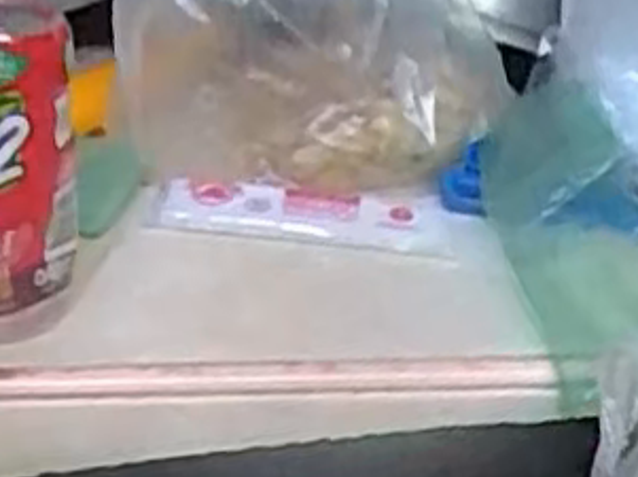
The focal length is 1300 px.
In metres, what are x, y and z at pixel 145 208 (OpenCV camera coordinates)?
(-0.078, -0.013, 0.579)

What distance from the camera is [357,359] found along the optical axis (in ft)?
1.60

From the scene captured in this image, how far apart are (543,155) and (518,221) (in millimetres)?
39

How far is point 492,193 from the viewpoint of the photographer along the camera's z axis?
0.60m

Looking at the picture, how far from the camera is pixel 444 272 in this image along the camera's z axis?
551mm

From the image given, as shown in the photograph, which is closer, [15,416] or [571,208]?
[15,416]

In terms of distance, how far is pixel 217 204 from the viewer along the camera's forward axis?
0.57m

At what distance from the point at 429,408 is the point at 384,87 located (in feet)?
0.53

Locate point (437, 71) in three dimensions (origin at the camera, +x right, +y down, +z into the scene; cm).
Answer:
(5.5, -7.7, 59.7)

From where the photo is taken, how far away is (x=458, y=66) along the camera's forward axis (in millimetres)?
607

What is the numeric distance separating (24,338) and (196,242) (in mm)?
106

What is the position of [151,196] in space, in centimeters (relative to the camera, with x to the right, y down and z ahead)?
(-7.6, -1.9, 58.5)

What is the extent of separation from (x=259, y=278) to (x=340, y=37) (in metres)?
0.13

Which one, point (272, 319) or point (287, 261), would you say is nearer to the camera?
point (272, 319)

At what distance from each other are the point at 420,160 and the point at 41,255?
0.21 meters

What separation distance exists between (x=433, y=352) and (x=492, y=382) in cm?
2.5

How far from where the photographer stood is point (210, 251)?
555 millimetres

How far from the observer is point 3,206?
0.44 meters

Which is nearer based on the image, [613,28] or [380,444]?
[380,444]

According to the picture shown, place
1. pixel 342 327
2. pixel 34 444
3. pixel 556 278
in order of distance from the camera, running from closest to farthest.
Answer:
1. pixel 34 444
2. pixel 342 327
3. pixel 556 278

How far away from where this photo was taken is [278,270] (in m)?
0.54

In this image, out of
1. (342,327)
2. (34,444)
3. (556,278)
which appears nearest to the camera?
(34,444)

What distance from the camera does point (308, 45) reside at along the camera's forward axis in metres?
0.59
